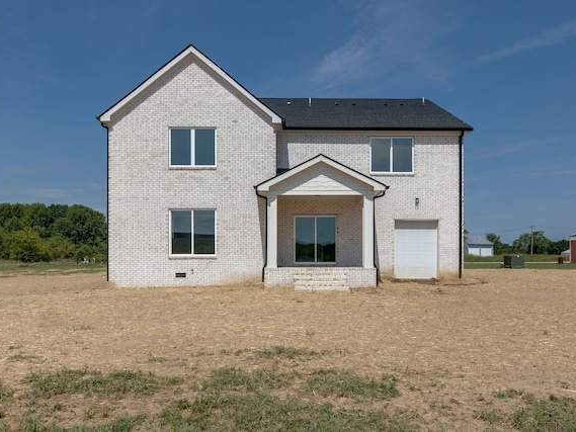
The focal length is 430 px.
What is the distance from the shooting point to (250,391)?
5497 millimetres

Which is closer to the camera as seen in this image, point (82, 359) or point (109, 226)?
point (82, 359)

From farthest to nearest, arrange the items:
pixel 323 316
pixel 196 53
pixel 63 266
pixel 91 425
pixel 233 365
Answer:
pixel 63 266 > pixel 196 53 > pixel 323 316 > pixel 233 365 > pixel 91 425

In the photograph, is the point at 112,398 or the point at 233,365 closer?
the point at 112,398

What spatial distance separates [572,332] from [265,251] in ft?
35.3

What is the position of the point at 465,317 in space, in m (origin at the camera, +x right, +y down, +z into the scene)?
(4.44, 2.53, 10.60)

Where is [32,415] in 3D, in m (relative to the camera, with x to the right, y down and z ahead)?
(-2.88, 2.25, 4.87)

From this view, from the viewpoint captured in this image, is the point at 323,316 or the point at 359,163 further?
the point at 359,163

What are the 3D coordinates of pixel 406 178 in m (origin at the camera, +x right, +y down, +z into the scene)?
(5.12, -1.62, 18.36)

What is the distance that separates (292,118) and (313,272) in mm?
7222

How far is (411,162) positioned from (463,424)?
15033 mm

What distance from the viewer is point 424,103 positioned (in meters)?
21.2

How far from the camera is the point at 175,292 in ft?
50.3

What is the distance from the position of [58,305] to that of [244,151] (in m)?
8.51

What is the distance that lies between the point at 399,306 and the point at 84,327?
8225 millimetres

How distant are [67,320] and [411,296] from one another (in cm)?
1010

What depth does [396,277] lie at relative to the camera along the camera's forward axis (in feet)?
60.5

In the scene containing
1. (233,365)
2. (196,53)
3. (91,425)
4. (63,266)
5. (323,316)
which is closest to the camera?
(91,425)

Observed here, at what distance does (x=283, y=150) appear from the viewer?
18489 mm

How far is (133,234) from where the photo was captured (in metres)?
16.9

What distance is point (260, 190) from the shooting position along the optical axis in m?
16.1

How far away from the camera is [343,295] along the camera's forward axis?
14.2 meters

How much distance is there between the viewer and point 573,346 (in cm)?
778
